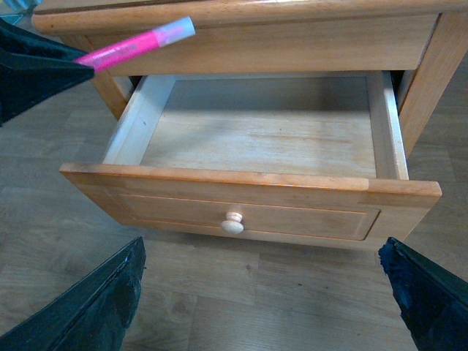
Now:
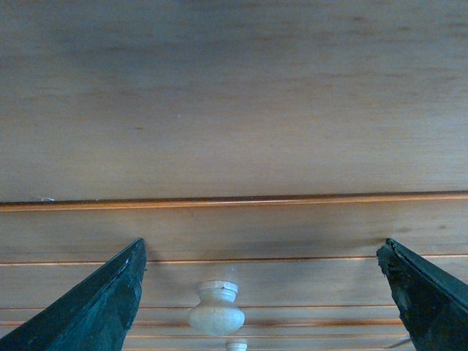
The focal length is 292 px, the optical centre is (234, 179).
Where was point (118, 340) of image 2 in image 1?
on the gripper
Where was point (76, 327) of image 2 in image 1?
on the gripper
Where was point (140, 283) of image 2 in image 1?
on the gripper
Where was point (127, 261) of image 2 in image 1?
on the gripper
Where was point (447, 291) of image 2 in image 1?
on the gripper
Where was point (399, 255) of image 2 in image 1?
on the gripper
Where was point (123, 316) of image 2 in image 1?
on the gripper
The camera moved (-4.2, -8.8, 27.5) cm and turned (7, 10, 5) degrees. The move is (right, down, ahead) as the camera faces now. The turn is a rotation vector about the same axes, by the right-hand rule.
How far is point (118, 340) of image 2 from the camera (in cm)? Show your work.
Match in image 1: it moves with the camera, so can't triangulate
Estimated depth ≈ 8.2 cm
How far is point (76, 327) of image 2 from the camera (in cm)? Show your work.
Match in image 1: it moves with the camera, so can't triangulate
Estimated depth ≈ 6.3 cm
